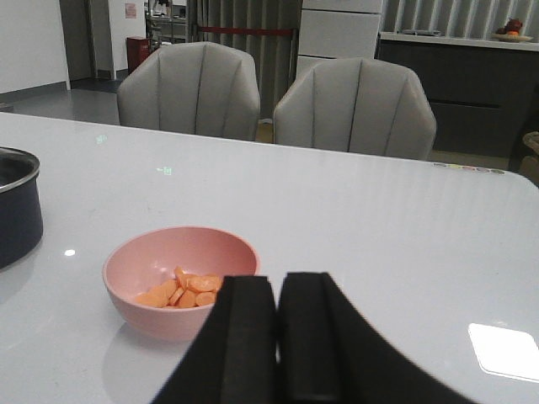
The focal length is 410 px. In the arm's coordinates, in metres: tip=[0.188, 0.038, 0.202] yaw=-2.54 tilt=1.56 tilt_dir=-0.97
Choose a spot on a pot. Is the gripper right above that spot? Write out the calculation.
Pot: at (21, 222)
Where the gripper would land: (277, 306)
Error right in the image ≈ -0.266 m
Error up in the image ≈ 0.305 m
Image right, in the arm's axes = (cos(yaw), sin(yaw)) = (cos(-2.54), sin(-2.54)) = (-0.824, -0.566)
Image up, in the arm's axes = (-sin(yaw), cos(yaw)) = (0.566, -0.824)
Move = error right × image right + error up × image up = -0.266 × (-0.824, -0.566) + 0.305 × (0.566, -0.824) = (0.392, -0.101) m
Goal = tip + move = (0.188, 0.038) + (0.392, -0.101) = (0.580, -0.063) m
Distance to move = √(0.392² + (-0.101)²) = 0.405 m
Lined up (within 0.02 m)? 0.405 ≥ 0.02, so no
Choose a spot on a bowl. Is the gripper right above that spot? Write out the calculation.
Bowl: at (143, 263)
Where the gripper would land: (277, 306)
Error right in the image ≈ -0.126 m
Error up in the image ≈ 0.264 m
Image right, in the arm's axes = (cos(yaw), sin(yaw)) = (cos(-2.54), sin(-2.54)) = (-0.824, -0.566)
Image up, in the arm's axes = (-sin(yaw), cos(yaw)) = (0.566, -0.824)
Move = error right × image right + error up × image up = -0.126 × (-0.824, -0.566) + 0.264 × (0.566, -0.824) = (0.253, -0.146) m
Goal = tip + move = (0.188, 0.038) + (0.253, -0.146) = (0.441, -0.108) m
Distance to move = √(0.253² + (-0.146)²) = 0.292 m
Lined up (within 0.02 m)? 0.292 ≥ 0.02, so no
